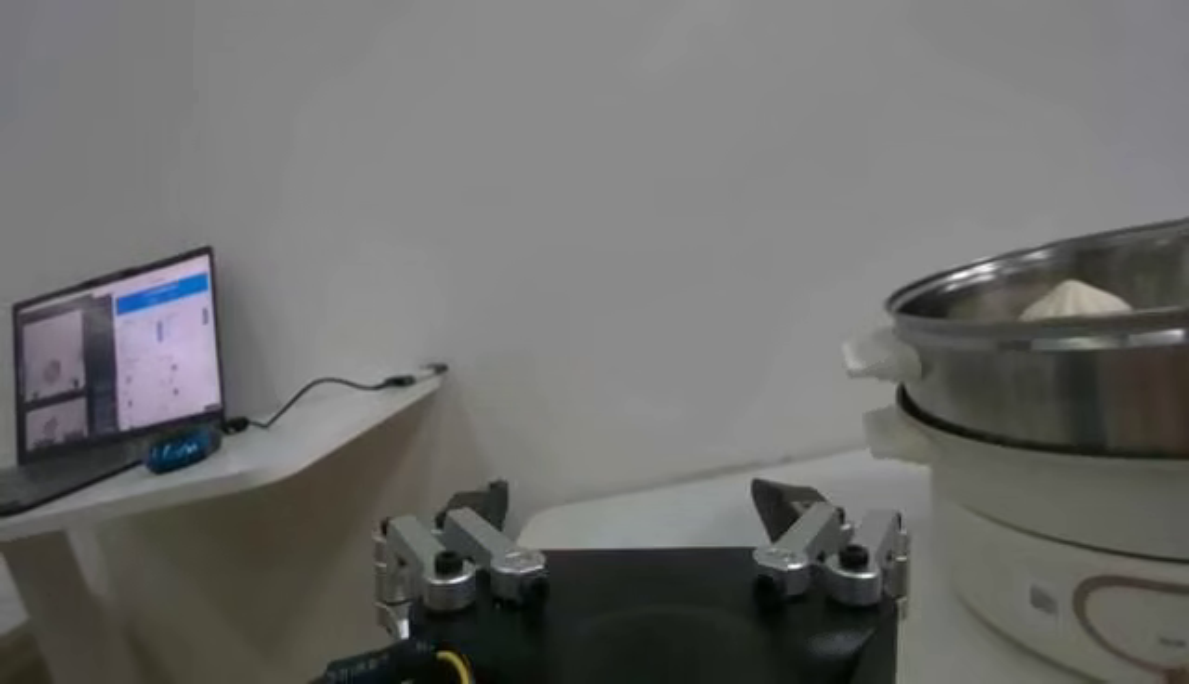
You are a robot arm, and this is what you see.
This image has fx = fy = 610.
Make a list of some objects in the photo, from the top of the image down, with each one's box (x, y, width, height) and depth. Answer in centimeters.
1. stainless steel steamer pot: [843, 219, 346, 238]; 35.2 cm
2. white electric cooker: [843, 219, 346, 465]; 31.2 cm
3. laptop: [0, 247, 223, 268]; 83.0 cm
4. white steamed bun: [1020, 279, 111, 43]; 43.7 cm
5. black usb cable: [223, 362, 225, 73]; 72.3 cm
6. blue computer mouse: [143, 428, 78, 46]; 57.9 cm

